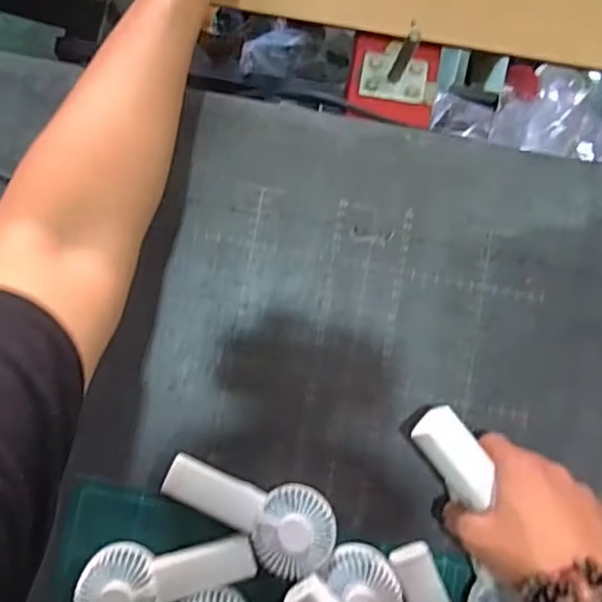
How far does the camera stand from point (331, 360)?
1.809ft

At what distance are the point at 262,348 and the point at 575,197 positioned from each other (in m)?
0.305

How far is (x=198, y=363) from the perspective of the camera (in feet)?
1.784

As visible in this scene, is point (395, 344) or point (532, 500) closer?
point (532, 500)

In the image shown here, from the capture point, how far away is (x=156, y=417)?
0.539 meters

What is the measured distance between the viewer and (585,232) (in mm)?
580

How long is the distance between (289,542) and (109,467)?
160 mm

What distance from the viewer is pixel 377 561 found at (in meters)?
0.524

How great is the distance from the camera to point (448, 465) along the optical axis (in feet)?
1.579

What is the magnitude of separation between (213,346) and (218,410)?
2.10 inches

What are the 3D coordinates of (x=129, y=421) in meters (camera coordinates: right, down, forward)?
(-0.148, 0.102, 0.538)

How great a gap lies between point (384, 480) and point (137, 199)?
320 millimetres

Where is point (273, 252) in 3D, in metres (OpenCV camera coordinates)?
(-0.027, -0.043, 0.553)

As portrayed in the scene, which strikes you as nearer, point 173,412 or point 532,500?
point 532,500

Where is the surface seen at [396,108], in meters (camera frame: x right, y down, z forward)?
(0.085, -0.179, 0.590)

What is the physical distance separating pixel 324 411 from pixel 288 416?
3.1 cm

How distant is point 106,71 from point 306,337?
0.896ft

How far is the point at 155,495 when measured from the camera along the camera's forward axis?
20.94 inches

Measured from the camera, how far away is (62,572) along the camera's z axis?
1.690 feet

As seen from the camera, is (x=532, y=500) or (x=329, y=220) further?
(x=329, y=220)

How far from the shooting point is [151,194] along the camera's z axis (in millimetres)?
384
